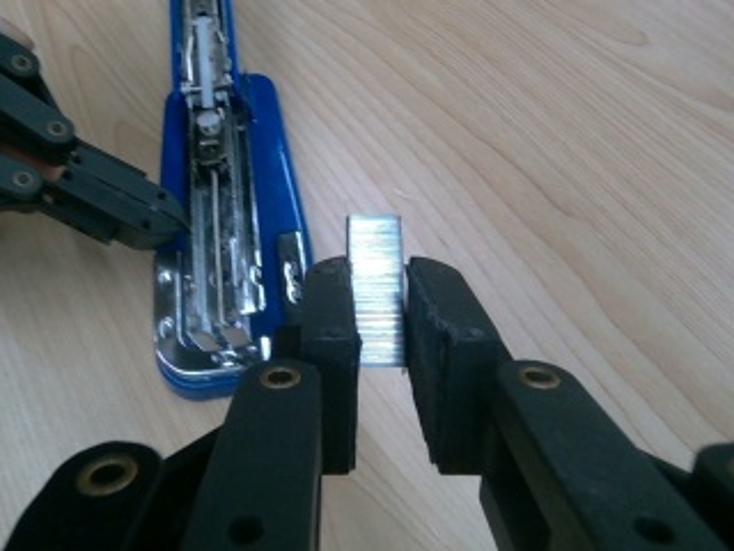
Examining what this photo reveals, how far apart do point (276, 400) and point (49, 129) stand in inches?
5.20

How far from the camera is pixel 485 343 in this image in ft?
0.241

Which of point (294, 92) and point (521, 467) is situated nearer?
point (521, 467)

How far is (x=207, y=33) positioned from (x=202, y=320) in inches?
4.85

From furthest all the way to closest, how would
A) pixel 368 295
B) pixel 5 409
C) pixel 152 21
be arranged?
pixel 152 21
pixel 5 409
pixel 368 295

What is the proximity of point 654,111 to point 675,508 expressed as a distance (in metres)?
0.213

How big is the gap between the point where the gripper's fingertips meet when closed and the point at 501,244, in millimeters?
94

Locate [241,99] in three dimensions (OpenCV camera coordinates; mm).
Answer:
(-48, -68, 190)

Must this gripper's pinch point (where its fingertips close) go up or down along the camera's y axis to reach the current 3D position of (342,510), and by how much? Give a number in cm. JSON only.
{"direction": "down", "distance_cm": 6.3}

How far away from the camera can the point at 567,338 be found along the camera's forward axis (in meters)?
0.175

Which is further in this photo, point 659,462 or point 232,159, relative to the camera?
point 232,159

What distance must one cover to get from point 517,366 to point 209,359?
111 mm

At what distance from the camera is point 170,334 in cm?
16.0

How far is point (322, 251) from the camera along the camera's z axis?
19.0 cm

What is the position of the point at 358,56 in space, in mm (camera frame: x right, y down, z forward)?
(-4, -103, 234)

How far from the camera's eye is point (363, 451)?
159 mm

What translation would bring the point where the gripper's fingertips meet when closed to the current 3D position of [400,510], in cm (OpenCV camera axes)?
(0.8, 6.3, 3.9)

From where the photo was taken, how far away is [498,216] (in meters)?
0.196

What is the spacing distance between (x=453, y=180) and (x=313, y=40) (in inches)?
4.03

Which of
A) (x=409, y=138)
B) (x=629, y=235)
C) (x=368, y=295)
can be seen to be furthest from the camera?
(x=409, y=138)

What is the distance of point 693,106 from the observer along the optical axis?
0.219m

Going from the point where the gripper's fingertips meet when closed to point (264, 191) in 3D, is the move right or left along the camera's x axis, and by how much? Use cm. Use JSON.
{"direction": "left", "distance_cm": 4.0}

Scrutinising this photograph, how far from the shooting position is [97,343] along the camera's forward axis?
0.571ft

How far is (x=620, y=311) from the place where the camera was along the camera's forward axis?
0.179 metres

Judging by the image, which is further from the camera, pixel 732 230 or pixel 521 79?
pixel 521 79

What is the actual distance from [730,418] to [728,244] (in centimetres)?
6.6

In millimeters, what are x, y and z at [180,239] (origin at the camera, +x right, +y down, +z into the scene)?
(-64, -12, 167)
